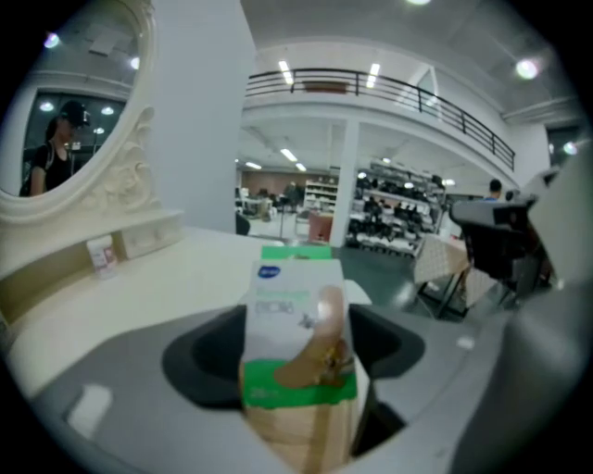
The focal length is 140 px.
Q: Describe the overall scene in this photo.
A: A gripper holds a small packet above a pale table in a large indoor space, seen through a fisheye lens. A mirror with an ornate frame stands on the left, reflecting a person in a dark cap. Behind are cluttered shelves, a white pillar and an upper level with a dark railing.
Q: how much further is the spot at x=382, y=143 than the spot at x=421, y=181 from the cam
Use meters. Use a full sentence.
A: The extra depth of the spot at x=382, y=143 over the spot at x=421, y=181 is 0.70 m.
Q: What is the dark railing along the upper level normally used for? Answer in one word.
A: Safety
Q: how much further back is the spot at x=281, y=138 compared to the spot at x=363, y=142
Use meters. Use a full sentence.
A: The depth gap between the spot at x=363, y=142 and the farther spot at x=281, y=138 is 0.59 m.
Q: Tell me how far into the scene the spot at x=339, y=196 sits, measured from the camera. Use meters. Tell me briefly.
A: The spot at x=339, y=196 sits 2.36 m from the camera.
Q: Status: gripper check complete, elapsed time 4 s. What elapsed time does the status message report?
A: The reported elapsed time is 4 s.
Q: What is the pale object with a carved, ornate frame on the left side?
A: It is a mirror.
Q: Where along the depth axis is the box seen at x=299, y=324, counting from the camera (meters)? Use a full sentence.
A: The box seen at x=299, y=324 lies at roughly 0.08 m from the camera.
